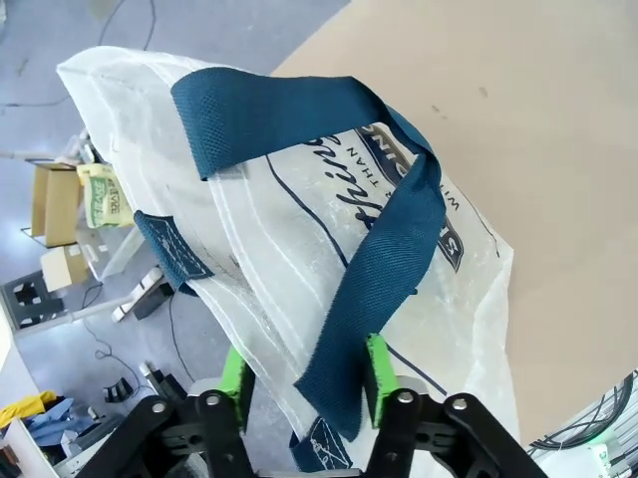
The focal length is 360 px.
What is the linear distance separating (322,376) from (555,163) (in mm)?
364

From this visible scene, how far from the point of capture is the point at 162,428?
0.085 meters

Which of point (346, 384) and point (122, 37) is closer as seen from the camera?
point (346, 384)

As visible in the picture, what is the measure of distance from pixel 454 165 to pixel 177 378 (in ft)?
5.168

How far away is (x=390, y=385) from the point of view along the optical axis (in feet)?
0.353

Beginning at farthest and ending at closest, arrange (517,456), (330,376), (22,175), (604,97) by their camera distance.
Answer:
1. (22,175)
2. (604,97)
3. (330,376)
4. (517,456)

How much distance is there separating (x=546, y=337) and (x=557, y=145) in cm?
22.1

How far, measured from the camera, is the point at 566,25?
0.947ft

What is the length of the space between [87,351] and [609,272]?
2.203m

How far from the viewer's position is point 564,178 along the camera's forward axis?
329mm

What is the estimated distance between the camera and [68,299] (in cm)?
169.1

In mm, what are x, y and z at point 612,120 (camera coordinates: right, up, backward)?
(347, 145, -294)

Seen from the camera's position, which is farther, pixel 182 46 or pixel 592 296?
pixel 182 46

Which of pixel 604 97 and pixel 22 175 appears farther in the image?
pixel 22 175

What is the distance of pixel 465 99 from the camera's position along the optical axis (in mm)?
355

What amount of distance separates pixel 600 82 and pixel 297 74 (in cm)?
37.2

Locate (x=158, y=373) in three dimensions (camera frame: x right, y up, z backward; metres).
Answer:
(-0.739, -0.613, -1.561)

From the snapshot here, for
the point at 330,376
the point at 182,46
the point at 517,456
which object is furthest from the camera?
the point at 182,46

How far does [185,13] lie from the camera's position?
1268 mm

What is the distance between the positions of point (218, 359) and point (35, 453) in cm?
92.8

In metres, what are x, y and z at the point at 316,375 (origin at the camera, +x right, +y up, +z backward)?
(0.002, -0.046, -0.123)

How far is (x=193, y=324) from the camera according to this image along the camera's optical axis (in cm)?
146.7

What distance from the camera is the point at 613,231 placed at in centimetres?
31.4
